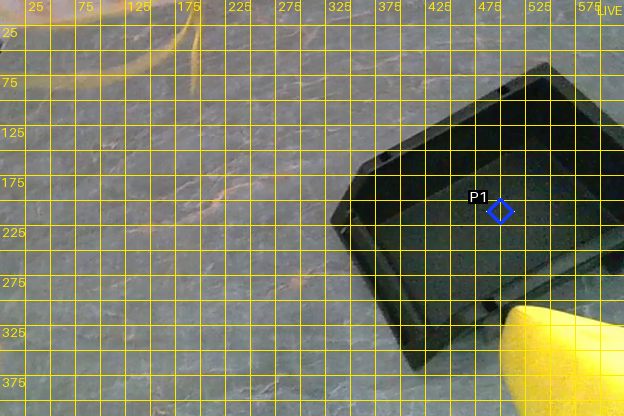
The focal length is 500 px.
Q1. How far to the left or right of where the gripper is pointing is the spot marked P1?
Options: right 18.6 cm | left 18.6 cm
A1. right 18.6 cm

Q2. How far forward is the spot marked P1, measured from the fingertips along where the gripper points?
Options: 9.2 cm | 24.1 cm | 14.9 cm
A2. 24.1 cm

